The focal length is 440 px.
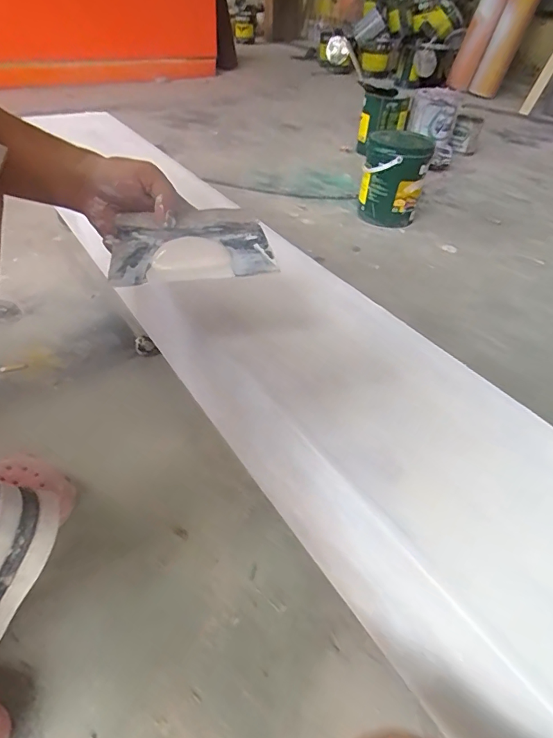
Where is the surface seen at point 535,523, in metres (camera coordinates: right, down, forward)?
(0.190, 0.113, 0.326)

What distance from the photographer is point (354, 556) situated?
0.373 meters

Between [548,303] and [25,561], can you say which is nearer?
[25,561]

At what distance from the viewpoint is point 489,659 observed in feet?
0.886

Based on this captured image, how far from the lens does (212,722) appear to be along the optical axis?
0.410 meters

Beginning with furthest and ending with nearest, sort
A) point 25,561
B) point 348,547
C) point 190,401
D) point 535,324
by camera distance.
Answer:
point 535,324 → point 190,401 → point 348,547 → point 25,561

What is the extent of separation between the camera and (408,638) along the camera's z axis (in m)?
0.344

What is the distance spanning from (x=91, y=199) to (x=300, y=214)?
964mm

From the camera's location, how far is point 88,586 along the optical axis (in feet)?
1.606

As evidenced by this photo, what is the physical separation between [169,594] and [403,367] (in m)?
0.354

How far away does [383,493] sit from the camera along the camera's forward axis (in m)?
0.335

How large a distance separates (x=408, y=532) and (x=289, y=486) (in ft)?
0.465

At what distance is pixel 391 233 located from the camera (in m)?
1.273

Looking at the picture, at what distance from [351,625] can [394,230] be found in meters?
1.074

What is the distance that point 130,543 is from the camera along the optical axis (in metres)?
0.534

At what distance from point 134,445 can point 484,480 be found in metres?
0.478

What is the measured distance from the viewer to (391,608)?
351 mm

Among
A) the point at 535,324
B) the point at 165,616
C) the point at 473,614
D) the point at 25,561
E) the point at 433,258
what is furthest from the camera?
the point at 433,258

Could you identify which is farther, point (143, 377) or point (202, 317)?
point (143, 377)

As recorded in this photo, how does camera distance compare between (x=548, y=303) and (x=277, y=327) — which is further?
(x=548, y=303)

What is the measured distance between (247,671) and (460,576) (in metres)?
0.268

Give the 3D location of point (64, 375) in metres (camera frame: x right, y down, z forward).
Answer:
(-0.349, 0.010, 0.732)

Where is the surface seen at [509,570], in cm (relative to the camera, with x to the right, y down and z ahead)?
(15.8, 13.7, 30.2)
